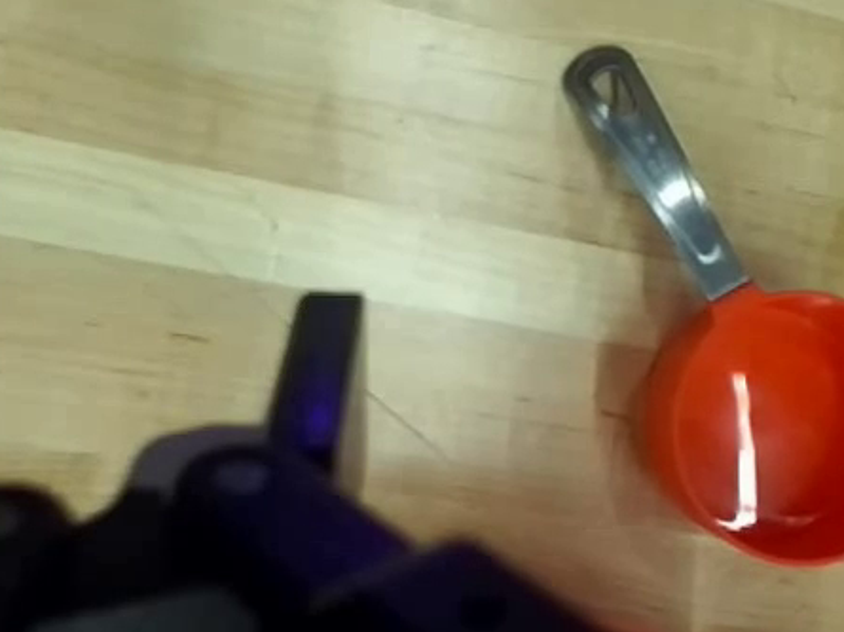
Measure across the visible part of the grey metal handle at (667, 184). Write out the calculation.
Real size ≈ 7.7 cm
Edge pixels: (584, 51), (733, 289)
Size in the image = √((733 - 584)² + (289 - 51)²) = 281 px
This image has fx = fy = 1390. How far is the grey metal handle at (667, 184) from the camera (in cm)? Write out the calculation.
Distance = focal length × real size / size in the image = 1390 × 7.7 / 281 = 38.1 cm
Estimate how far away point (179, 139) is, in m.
0.360
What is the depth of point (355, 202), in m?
0.375
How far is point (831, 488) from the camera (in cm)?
40.8
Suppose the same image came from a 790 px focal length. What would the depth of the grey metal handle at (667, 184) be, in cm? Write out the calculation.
Distance = focal length × real size / size in the image = 790 × 7.7 / 281 = 21.6 cm
